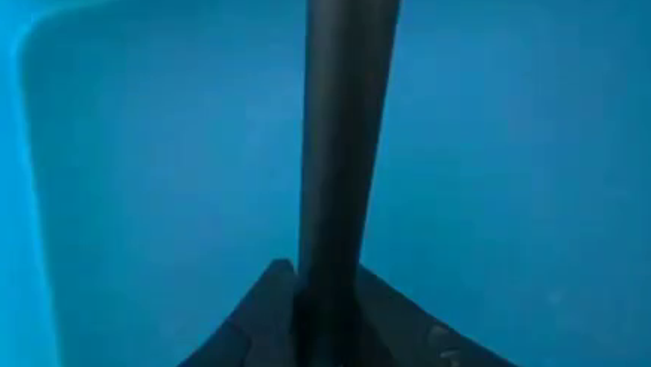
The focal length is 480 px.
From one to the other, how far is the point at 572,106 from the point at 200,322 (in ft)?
0.436

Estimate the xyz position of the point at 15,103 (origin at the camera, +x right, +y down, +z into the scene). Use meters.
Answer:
(-0.106, -0.028, 0.155)

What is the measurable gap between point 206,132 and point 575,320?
0.126m

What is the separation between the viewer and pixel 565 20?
15.2 cm

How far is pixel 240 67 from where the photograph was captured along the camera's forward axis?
0.512 feet

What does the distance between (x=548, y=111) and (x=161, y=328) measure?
14.0 cm

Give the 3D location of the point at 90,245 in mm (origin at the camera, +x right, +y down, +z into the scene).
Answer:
(-82, 21, 158)

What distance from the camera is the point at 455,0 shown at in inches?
6.05

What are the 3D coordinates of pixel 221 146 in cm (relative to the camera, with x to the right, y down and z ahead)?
(-3.4, -1.2, 15.6)

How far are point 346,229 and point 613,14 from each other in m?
0.126

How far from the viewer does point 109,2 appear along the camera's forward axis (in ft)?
0.523

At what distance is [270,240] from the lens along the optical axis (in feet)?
0.505

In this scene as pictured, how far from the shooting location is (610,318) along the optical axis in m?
0.148

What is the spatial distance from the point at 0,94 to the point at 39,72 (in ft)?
0.053

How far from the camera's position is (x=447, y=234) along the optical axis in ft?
0.498

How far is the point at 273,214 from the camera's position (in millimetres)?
154

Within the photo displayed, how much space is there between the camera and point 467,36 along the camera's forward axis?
153 millimetres

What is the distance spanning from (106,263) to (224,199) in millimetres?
48
